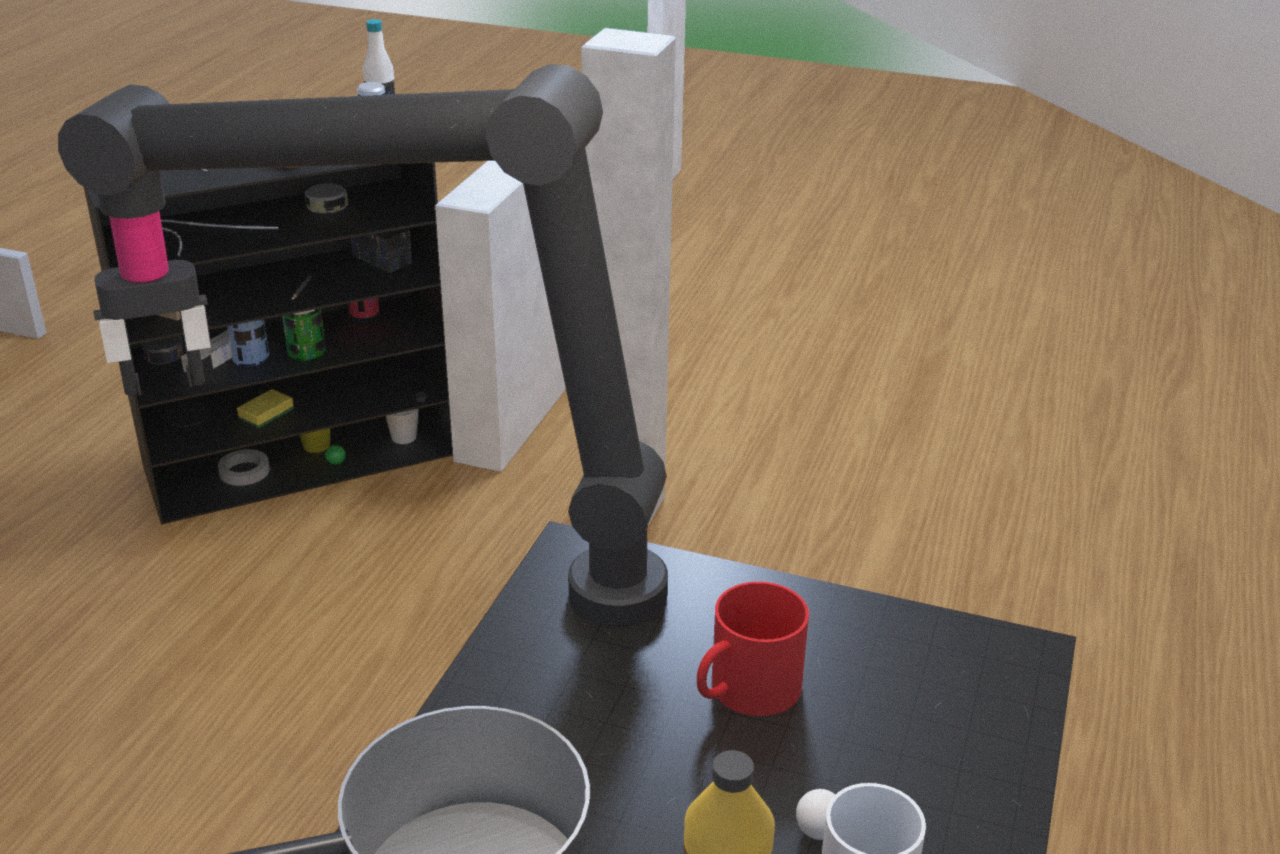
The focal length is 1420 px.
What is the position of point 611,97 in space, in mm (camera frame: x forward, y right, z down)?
(2531, -51, -587)

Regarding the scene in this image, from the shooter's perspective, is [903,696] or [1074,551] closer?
[903,696]

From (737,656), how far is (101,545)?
1.99m

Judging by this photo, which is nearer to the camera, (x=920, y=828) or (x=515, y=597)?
(x=920, y=828)

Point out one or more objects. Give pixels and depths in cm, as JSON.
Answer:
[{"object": "mug", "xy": [756, 662], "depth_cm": 134.1}]

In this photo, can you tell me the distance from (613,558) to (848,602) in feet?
0.86

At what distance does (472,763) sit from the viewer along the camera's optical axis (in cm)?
125.0

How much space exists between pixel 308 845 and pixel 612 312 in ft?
1.80

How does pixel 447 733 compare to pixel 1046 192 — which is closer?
pixel 447 733

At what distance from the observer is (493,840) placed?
1237mm

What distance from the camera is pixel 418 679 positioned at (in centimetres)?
260.1

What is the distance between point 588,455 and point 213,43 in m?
4.94

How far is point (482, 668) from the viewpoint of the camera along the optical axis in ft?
4.69

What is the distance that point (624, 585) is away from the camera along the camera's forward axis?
4.865 ft

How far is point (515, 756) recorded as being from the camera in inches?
48.74

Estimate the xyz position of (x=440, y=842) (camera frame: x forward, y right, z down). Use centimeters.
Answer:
(123.5, -17.3, 36.1)

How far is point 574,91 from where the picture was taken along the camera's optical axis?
124.3 centimetres

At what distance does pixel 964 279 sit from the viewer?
4.02m
